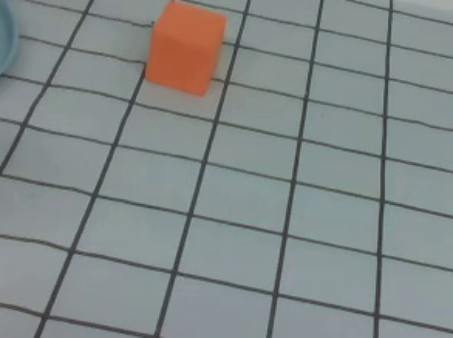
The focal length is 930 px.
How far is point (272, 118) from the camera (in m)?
0.53
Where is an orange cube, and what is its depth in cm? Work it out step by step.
Location: (186, 39)
Edge pixels: (173, 87), (196, 6)
Span in pixels = sqrt((196 - 173)^2 + (87 - 6)^2) = 84 px
Physical span ≈ 4.8 cm
Depth = focal length * physical span / span in pixels = 930 * 4.8 / 84 = 53.1 cm
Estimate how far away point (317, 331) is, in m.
0.42
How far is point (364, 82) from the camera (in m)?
0.57
